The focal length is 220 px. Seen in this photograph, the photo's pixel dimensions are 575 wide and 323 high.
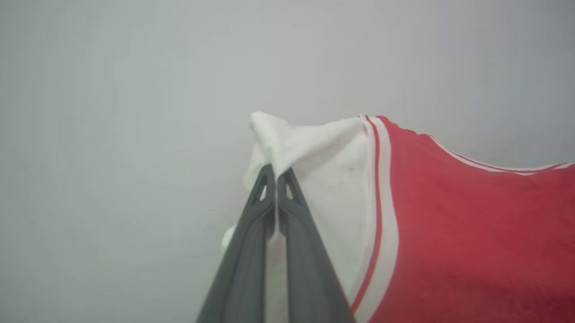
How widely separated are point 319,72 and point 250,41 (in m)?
0.111

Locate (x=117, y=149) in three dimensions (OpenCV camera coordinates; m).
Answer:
(-0.228, -0.008, 0.293)

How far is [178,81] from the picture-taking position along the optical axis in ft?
0.977

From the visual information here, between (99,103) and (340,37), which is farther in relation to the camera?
(340,37)

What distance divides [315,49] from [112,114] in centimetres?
29.7

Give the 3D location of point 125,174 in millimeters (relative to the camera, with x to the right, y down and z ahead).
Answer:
(-224, 27, 302)

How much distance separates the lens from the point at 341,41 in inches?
13.18

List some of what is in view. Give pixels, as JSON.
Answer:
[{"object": "white sleeve", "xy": [315, 170]}]

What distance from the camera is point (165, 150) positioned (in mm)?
310

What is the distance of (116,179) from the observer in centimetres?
30.1

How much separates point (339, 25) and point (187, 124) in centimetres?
26.9

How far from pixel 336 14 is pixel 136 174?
373 mm

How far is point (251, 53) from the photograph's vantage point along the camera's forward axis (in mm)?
309

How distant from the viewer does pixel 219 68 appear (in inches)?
11.99

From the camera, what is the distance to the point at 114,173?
0.978ft

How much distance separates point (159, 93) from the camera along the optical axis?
0.963ft
